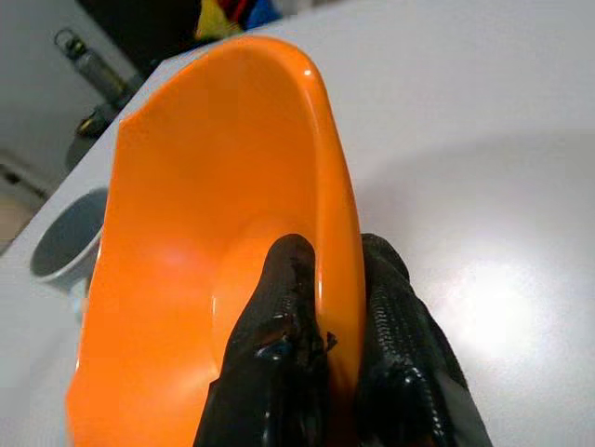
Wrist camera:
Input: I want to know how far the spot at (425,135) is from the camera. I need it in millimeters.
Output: 272 mm.
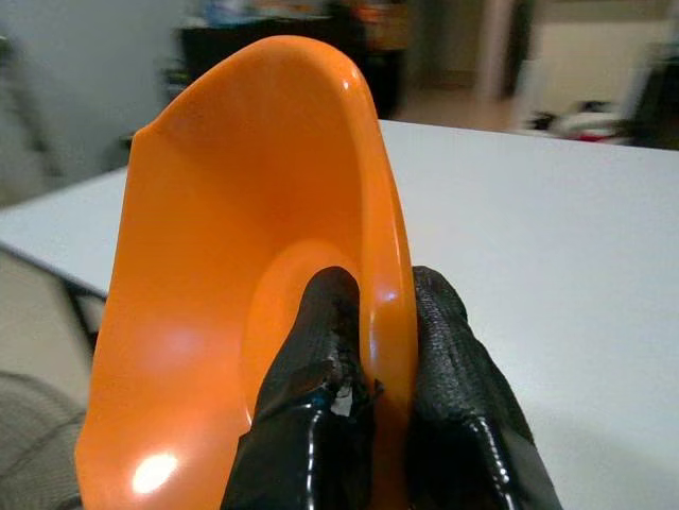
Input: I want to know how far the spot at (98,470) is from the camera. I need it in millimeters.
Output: 165 mm.
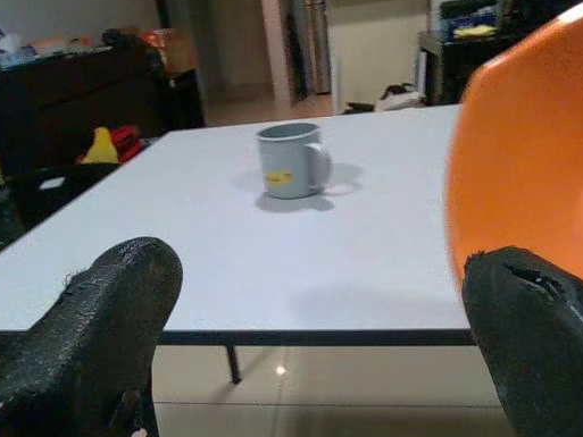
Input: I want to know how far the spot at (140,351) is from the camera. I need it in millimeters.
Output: 79 mm.
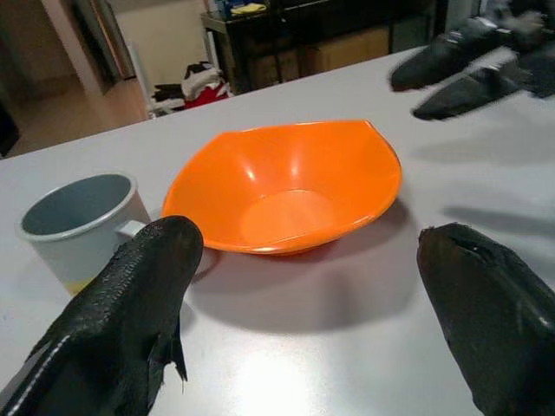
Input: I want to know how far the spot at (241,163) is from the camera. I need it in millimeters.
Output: 349 mm.
